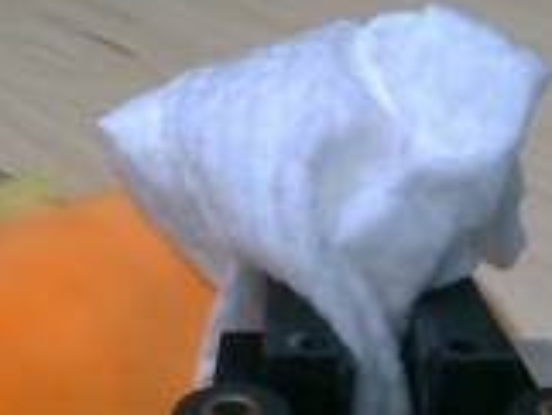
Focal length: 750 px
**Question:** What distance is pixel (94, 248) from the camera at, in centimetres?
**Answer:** 10.9 cm.

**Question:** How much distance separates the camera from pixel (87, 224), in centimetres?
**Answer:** 11.2 cm from the camera.

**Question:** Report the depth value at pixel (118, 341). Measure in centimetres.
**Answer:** It's 10.2 cm away.

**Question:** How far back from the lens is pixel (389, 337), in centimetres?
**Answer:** Estimated at 8.4 cm.

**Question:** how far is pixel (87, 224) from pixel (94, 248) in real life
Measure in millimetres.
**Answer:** It's about 5 mm.

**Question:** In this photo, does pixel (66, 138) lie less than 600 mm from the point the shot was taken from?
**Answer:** yes

